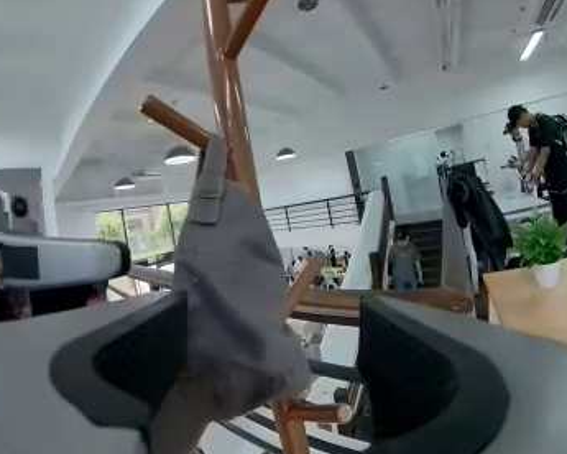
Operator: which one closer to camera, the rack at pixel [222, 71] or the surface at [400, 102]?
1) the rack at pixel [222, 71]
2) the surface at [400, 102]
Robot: 1
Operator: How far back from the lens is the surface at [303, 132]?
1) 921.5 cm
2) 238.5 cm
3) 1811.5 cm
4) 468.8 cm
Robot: 4
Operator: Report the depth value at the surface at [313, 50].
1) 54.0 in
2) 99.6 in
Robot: 2
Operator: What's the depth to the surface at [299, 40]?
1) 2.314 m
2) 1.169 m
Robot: 1
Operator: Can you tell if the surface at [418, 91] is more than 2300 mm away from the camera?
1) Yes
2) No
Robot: 1
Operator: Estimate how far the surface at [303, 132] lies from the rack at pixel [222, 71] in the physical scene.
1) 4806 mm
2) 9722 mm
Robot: 1
